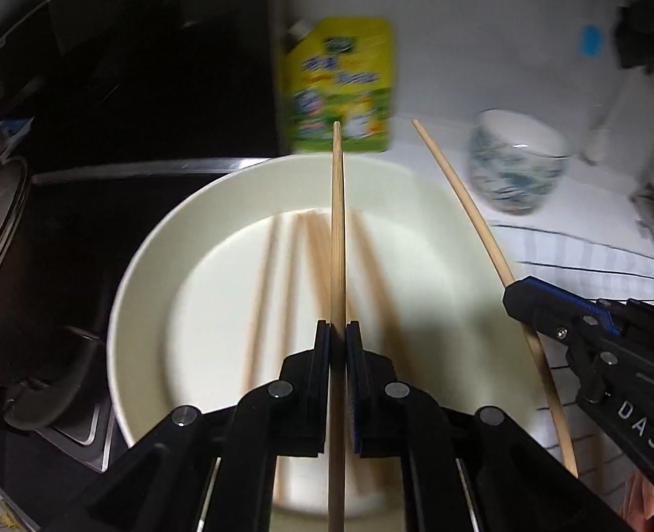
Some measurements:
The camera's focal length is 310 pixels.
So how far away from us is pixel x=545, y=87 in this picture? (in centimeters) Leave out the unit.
28.2
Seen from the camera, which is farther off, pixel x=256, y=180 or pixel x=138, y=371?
pixel x=256, y=180
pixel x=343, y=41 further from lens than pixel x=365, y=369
yes
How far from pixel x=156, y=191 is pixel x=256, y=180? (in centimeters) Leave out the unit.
18.4
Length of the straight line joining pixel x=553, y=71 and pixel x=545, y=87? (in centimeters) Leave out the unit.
2.9
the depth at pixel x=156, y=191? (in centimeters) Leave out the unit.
33.9
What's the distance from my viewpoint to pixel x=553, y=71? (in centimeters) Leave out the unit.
25.9
